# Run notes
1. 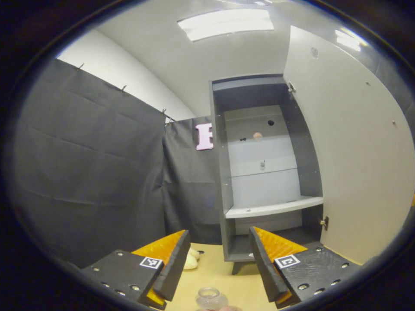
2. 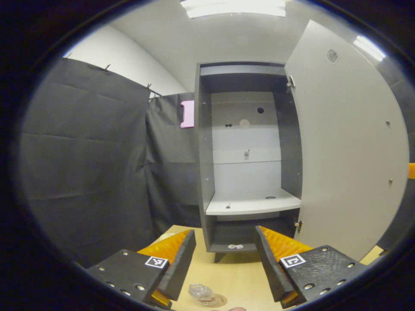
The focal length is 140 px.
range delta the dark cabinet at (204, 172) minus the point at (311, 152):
15.7 centimetres
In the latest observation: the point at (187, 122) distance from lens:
128.0 centimetres
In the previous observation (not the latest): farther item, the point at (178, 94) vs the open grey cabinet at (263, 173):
the point at (178, 94)
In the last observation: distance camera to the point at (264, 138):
70.3 centimetres
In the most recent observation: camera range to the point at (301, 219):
37.0 centimetres
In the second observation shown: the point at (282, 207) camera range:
40.0 centimetres
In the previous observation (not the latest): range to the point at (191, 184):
116.9 centimetres
